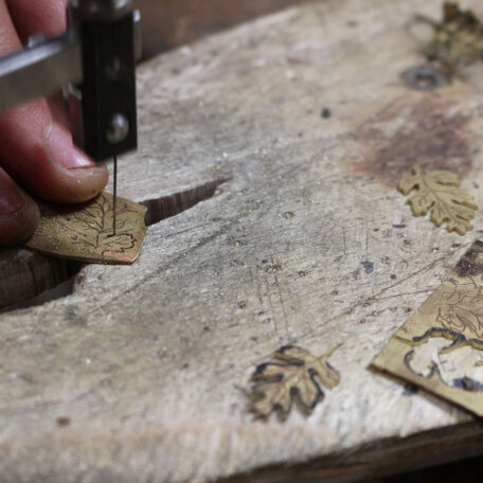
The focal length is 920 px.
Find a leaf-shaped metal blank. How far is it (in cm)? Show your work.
Location: (91, 231)
Edges: (25, 242), (145, 229)
Apparent span = √((145 − 25)² + (242 − 229)²) = 121 px
Real span ≈ 2.6 cm
Depth = focal length × real span ÷ apparent span = 920 × 2.6 ÷ 121 = 19.8 cm
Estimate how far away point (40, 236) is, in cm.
19.7
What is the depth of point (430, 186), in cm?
21.7
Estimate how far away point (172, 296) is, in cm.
19.0
